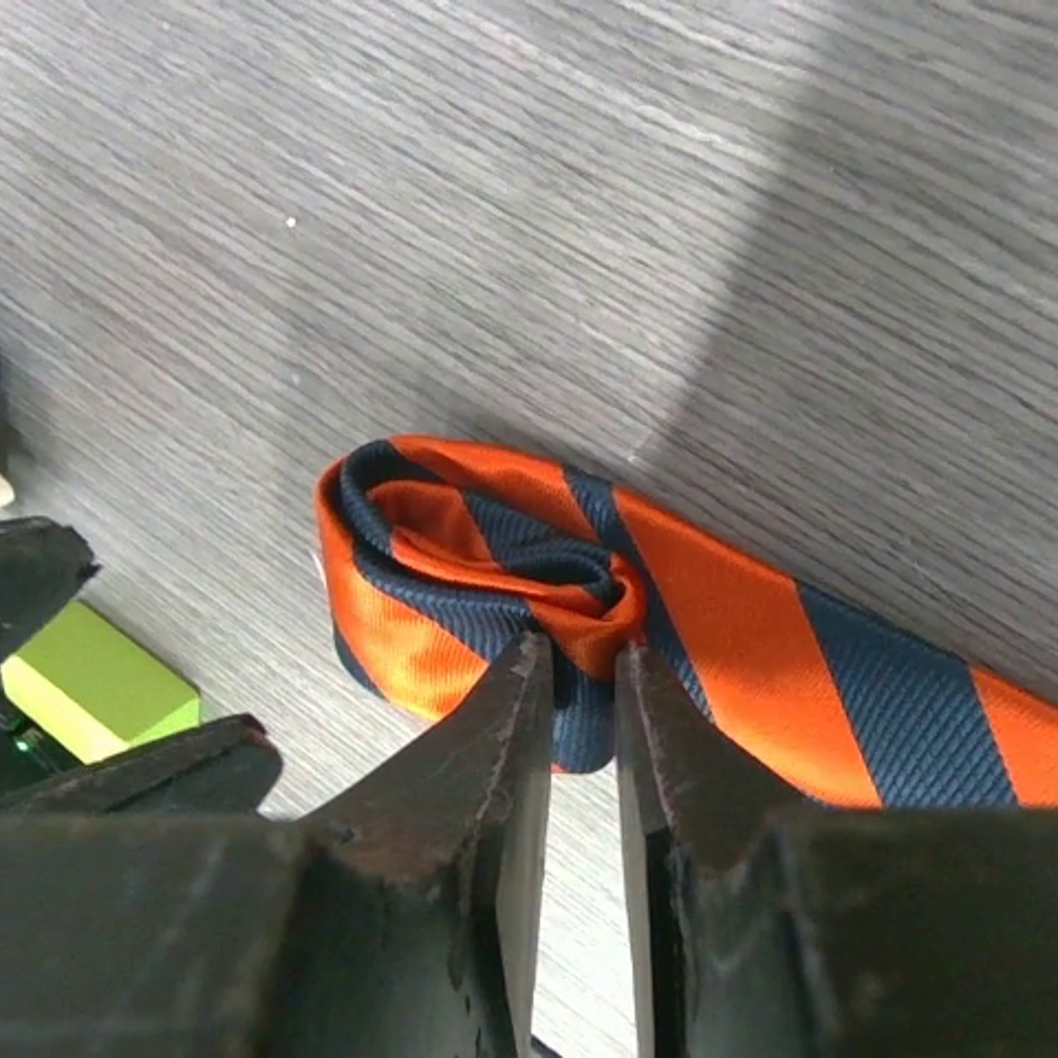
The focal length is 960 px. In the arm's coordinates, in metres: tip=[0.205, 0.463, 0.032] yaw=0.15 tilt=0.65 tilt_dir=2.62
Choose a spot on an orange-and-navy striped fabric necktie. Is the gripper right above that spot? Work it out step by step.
Orange-and-navy striped fabric necktie: pixel (486, 545)
Going straight down, the gripper lands at: (581, 656)
Error right in the picture ≈ -0.019 m
Error up in the picture ≈ 0.014 m
Picture right, in the arm's axes = (cos(yaw), sin(yaw)) = (cos(0.15), sin(0.15)) = (0.989, 0.149)
Picture up, in the arm's axes = (-sin(yaw), cos(yaw)) = (-0.149, 0.989)
Move = error right × picture right + error up × picture up = -0.019 × (0.989, 0.149) + 0.014 × (-0.149, 0.989) = (-0.021, 0.011) m
New position = tip + move = (0.205, 0.463) + (-0.021, 0.011) = (0.184, 0.474) m
Length of the move = √((-0.021)² + 0.011²) = 0.024 m
Lined up (within 0.02 m)? 0.024 ≥ 0.02, so no
